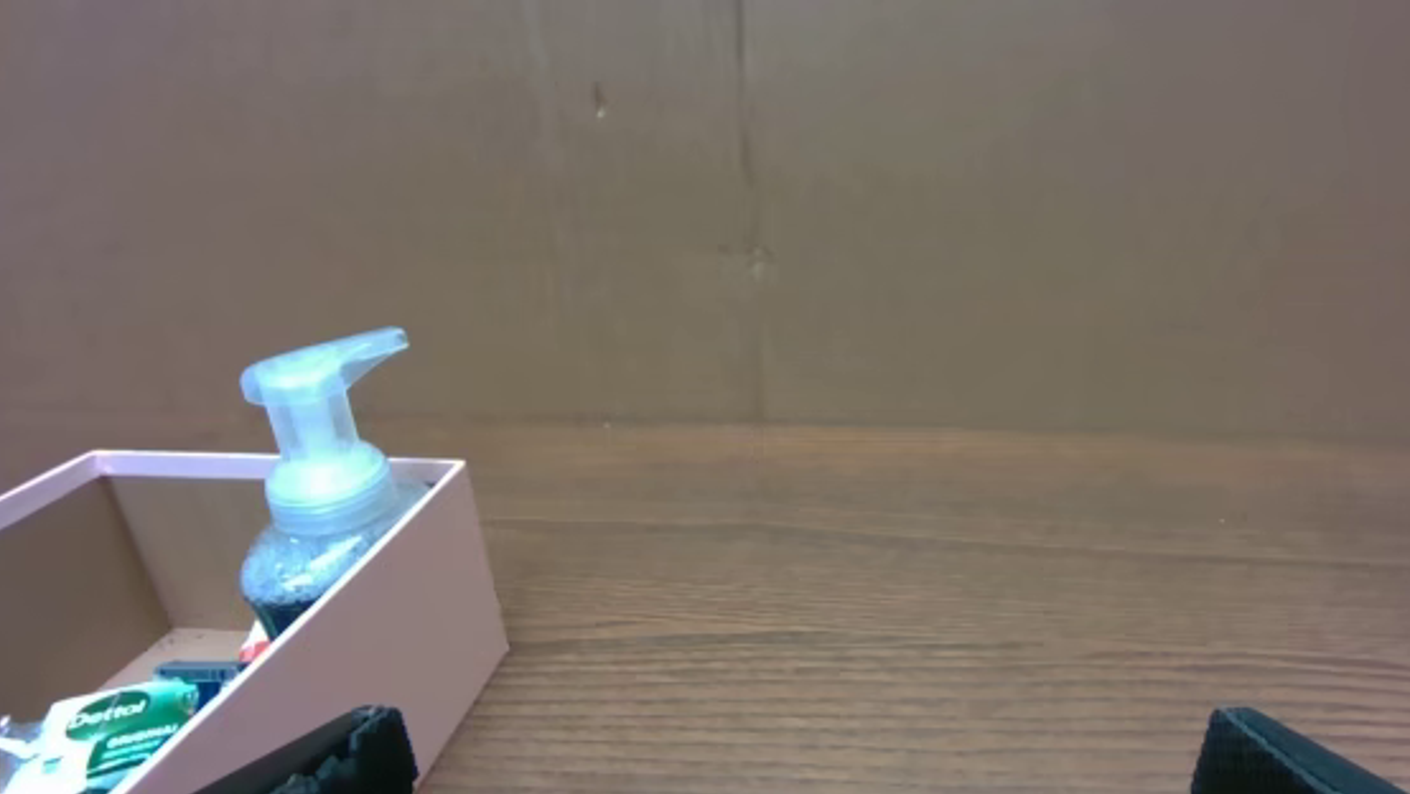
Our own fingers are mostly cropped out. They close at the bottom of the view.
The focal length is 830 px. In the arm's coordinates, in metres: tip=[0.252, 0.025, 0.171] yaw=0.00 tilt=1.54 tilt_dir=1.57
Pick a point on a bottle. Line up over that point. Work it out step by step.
Bottle: at (337, 494)
Spot straight below the gripper: below the image
Gap right in the image ≈ -0.168 m
Gap up in the image ≈ 0.188 m
Image right, in the arm's axes = (cos(yaw), sin(yaw)) = (cos(0.00), sin(0.00)) = (1.000, 0.000)
Image up, in the arm's axes = (-sin(yaw), cos(yaw)) = (0.000, 1.000)
Move = gap right × image right + gap up × image up = -0.168 × (1.000, 0.000) + 0.188 × (0.000, 1.000) = (-0.168, 0.188) m
Target = tip + move = (0.252, 0.025) + (-0.168, 0.188) = (0.084, 0.213) m
Distance to move = √((-0.168)² + 0.188²) = 0.252 m
Lined up before moving (within 0.02 m)? 0.252 ≥ 0.02, so no
